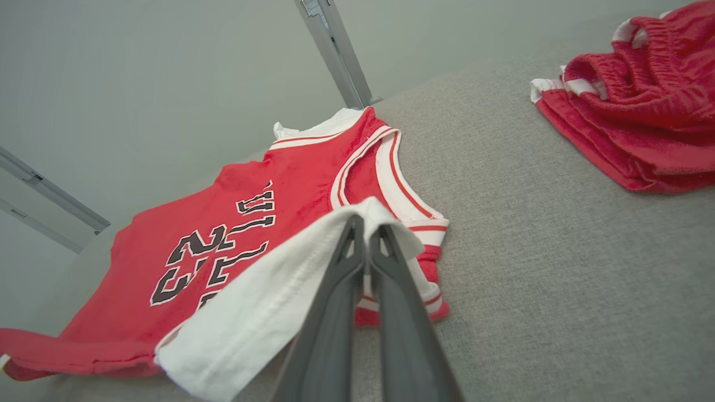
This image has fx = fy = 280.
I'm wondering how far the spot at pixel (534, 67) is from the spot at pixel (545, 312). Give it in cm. 26.6 cm
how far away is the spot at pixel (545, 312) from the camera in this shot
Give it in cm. 13.9 cm
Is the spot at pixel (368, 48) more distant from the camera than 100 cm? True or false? False
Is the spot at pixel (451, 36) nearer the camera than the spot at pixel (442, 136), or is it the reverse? The spot at pixel (442, 136)
